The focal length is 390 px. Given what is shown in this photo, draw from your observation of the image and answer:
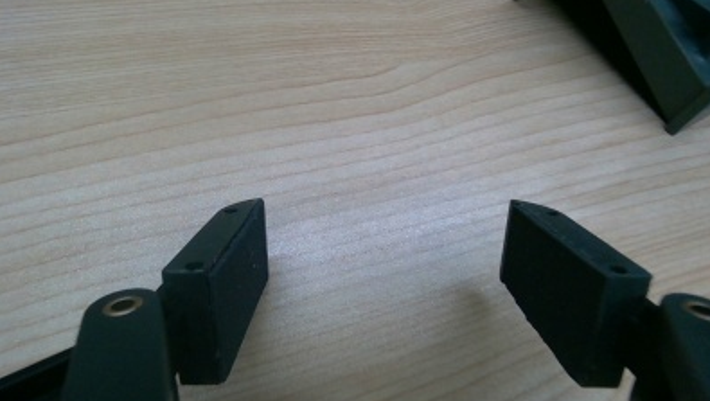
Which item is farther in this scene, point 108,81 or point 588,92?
point 588,92

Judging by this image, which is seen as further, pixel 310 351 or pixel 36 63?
pixel 36 63

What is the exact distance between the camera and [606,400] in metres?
0.100

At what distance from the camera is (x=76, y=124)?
13.0cm

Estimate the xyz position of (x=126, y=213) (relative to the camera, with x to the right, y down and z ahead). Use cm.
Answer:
(-7.0, 0.4, 11.7)

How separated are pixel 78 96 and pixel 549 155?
17.0 cm

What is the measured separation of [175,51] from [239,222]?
0.105 metres

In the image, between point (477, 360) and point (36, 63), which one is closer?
point (477, 360)

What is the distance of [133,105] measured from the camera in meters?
0.136

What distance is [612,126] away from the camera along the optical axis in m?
0.153

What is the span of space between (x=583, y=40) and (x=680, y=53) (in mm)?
43

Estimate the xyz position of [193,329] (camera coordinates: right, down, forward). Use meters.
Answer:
(-0.027, 0.022, 0.065)

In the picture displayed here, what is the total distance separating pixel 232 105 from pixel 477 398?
0.122m

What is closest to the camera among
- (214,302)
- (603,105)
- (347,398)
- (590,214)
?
(214,302)

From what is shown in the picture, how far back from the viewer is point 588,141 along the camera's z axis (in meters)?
0.149

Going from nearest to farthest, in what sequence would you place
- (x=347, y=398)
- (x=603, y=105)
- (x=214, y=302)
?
(x=214, y=302) → (x=347, y=398) → (x=603, y=105)

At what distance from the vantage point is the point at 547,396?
10.3cm

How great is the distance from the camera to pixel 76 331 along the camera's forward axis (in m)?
0.100

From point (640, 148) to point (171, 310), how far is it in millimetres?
167

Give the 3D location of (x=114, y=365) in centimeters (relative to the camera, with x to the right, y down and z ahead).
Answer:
(-3.2, 2.2, 5.0)

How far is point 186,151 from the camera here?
13.0 centimetres

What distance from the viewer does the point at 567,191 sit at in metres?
0.137
